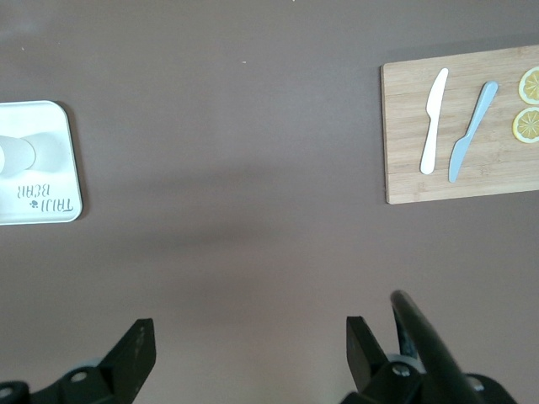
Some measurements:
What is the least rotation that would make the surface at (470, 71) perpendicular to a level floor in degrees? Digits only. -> 90
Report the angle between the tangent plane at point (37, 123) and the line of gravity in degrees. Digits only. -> 88
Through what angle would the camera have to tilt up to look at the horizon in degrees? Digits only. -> 78
